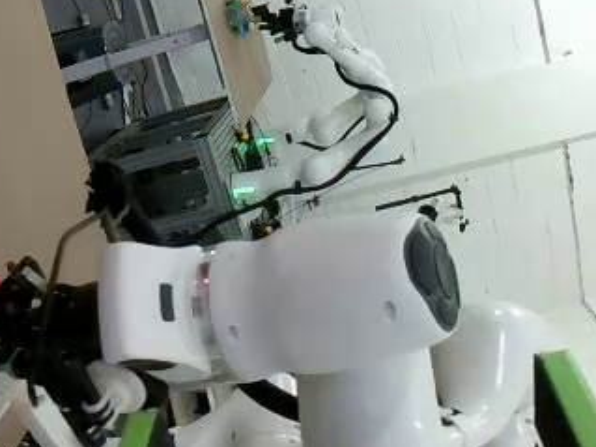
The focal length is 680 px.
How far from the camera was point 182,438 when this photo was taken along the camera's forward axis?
0.939m

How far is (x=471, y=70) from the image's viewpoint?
171.46 inches

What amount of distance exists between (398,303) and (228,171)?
228.1cm

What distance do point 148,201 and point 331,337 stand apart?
8.079ft

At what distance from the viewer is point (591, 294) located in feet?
16.199

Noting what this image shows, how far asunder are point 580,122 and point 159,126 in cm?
300.0

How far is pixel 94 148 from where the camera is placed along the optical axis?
3021 mm

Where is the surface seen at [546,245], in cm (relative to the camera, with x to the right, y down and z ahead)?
(183.6, 17.5, 480.3)

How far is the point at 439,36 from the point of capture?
4.281 metres

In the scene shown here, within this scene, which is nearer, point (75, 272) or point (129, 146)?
point (75, 272)

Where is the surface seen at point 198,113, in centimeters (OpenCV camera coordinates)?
(-44.4, -48.9, 298.5)

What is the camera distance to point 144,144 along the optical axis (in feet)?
8.798

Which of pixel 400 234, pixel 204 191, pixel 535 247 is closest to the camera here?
pixel 400 234

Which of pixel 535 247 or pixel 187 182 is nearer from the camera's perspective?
pixel 187 182

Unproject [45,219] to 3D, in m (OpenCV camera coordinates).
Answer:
(-0.344, -0.003, 0.884)

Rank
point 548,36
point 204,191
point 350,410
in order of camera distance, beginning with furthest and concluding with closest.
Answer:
point 548,36, point 204,191, point 350,410

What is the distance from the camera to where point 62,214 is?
0.940 metres

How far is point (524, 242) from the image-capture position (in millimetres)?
4793

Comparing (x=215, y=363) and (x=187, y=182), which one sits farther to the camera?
(x=187, y=182)

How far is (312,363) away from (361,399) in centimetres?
5.7

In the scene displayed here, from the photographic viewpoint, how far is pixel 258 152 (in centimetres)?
283.1

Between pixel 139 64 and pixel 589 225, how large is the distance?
3.360 metres

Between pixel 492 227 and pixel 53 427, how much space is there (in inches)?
165.38
